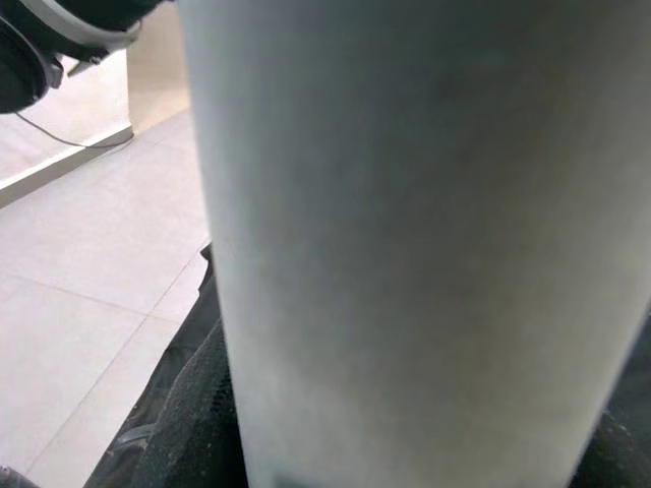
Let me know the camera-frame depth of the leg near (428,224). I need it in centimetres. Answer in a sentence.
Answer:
The distance between the lens and the leg near (428,224) is 4.5 centimetres.
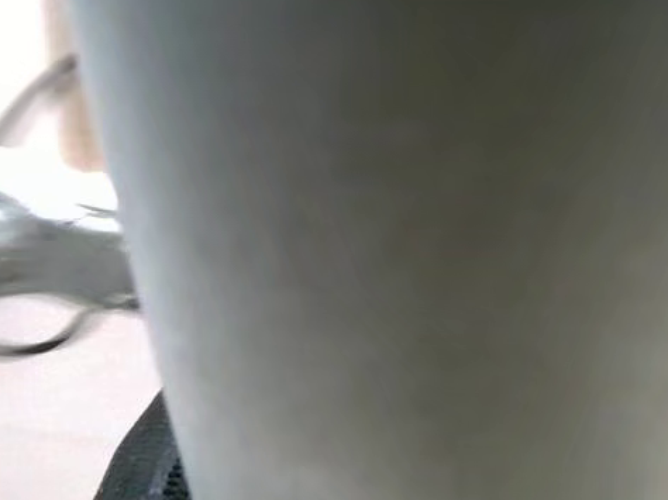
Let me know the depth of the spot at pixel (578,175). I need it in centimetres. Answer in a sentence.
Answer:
The distance between the lens and the spot at pixel (578,175) is 4.3 centimetres.
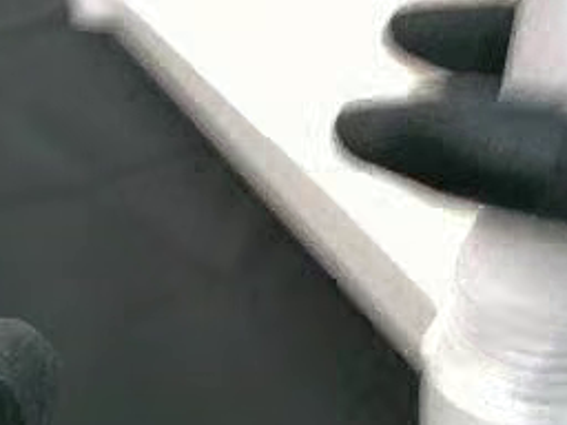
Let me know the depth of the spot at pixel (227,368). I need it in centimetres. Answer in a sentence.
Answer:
The distance between the lens and the spot at pixel (227,368) is 31.5 centimetres.
